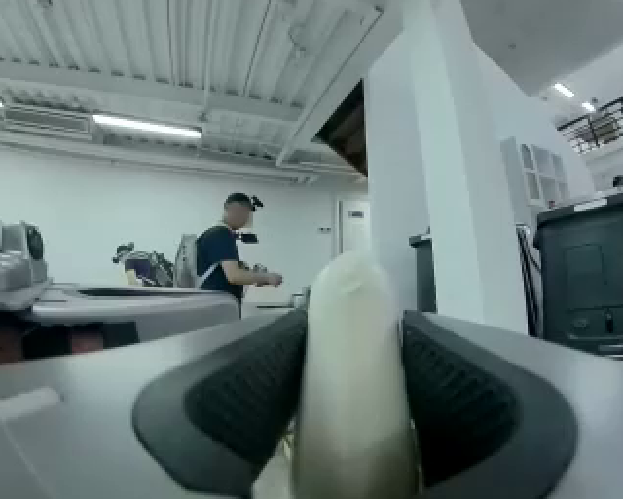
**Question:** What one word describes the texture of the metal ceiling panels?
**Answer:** Corrugated

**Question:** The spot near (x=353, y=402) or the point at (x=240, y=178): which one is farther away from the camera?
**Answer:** The point at (x=240, y=178)

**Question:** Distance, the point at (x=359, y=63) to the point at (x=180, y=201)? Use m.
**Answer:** About 3.15 m

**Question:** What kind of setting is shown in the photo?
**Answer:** It is an indoor workspace with white walls and a high ceiling.

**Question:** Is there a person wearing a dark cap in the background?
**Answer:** Yes, a person in the background is wearing a dark cap.

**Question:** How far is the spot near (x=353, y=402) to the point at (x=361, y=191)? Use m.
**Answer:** About 4.49 m

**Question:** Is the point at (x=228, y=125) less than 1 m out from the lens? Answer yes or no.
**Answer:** No

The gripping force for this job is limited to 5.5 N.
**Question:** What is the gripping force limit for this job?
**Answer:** The gripping force limit is 5.5 N.

